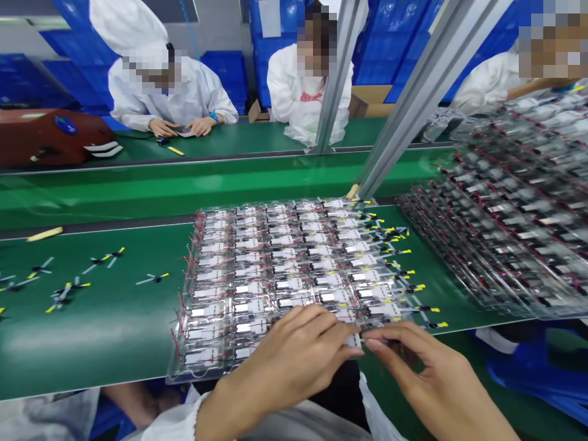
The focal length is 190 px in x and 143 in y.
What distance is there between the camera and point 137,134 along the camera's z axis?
2.494 ft

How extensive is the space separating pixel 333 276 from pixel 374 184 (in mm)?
284

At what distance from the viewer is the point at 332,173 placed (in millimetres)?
994

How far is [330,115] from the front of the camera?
571 mm

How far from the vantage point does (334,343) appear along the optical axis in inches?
7.28

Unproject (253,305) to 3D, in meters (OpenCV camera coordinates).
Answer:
(-0.056, 0.152, 0.256)

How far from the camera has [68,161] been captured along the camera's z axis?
0.568 metres

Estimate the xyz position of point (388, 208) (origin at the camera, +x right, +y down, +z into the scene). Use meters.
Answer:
(0.241, -0.039, 0.513)

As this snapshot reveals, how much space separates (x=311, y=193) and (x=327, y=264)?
0.634 meters

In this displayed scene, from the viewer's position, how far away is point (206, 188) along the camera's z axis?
1.003m

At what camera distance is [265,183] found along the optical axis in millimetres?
1159

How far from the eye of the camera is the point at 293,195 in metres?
0.966

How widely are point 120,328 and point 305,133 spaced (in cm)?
85.3

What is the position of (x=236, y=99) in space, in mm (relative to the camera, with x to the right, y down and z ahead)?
(-825, -2266, 2736)

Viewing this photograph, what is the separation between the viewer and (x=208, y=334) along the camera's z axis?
0.232 m
